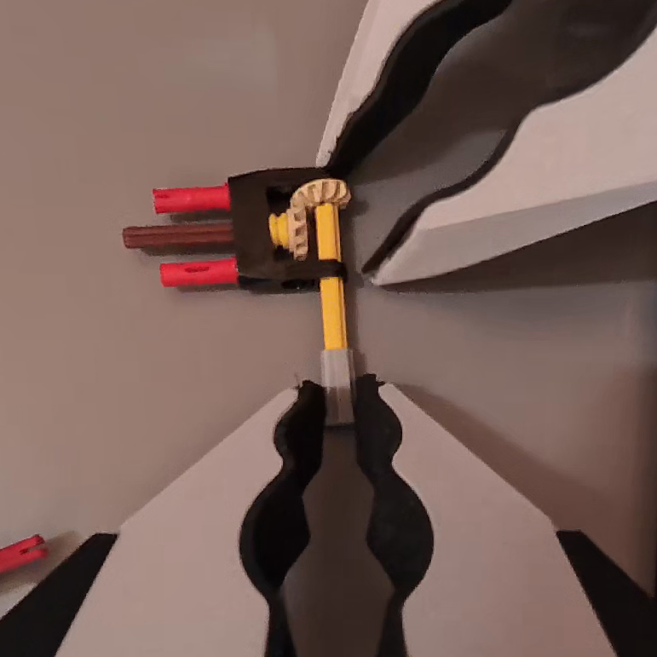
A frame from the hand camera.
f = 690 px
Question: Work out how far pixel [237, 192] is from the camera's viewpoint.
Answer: The depth is 155 mm.

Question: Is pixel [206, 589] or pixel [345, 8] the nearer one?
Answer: Pixel [206, 589] is nearer.

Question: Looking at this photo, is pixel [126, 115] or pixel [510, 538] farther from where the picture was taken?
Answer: Pixel [126, 115], it's more distant.

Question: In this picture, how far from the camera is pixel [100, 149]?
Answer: Depth: 165 mm.

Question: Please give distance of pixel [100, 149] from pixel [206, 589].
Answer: Roughly 114 mm.

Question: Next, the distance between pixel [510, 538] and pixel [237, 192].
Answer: Just about 96 mm.

